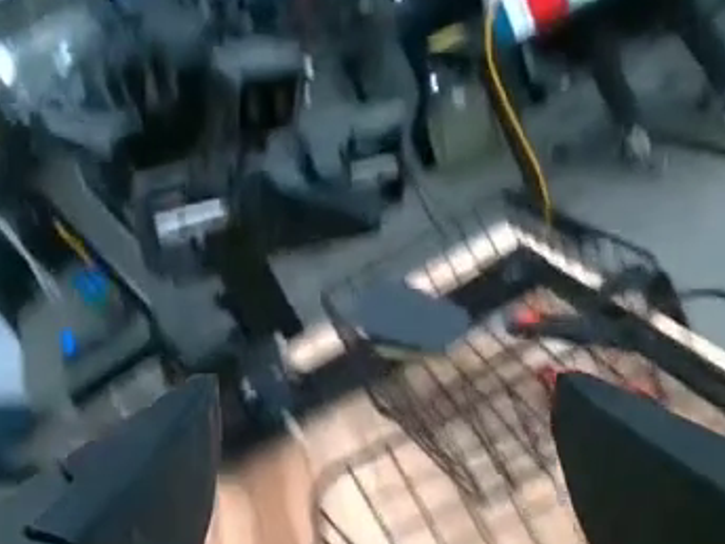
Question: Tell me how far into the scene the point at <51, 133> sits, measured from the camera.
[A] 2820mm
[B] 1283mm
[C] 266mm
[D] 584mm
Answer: D

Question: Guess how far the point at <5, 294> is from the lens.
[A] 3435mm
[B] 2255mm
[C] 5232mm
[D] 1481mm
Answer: A

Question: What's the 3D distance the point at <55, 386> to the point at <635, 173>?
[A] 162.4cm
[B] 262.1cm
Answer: B

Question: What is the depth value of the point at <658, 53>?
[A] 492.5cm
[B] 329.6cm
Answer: B

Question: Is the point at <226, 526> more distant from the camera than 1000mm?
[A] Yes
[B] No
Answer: B

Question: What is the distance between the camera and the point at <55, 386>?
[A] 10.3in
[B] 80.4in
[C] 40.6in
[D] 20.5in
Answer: C

